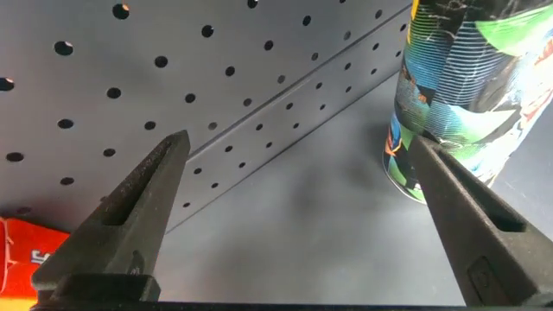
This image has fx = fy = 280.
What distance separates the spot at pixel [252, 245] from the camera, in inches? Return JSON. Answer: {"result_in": 7.5}
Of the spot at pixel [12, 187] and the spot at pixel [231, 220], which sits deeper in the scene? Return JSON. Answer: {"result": "spot at pixel [231, 220]"}
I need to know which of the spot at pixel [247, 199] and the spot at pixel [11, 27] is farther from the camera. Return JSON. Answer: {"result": "spot at pixel [247, 199]"}
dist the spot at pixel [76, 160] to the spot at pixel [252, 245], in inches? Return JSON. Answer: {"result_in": 4.5}
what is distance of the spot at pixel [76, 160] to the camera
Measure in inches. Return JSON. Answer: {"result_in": 5.4}
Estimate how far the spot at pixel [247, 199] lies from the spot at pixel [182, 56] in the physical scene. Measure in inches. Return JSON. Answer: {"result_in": 4.4}
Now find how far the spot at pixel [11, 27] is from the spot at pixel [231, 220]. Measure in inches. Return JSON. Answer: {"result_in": 6.0}
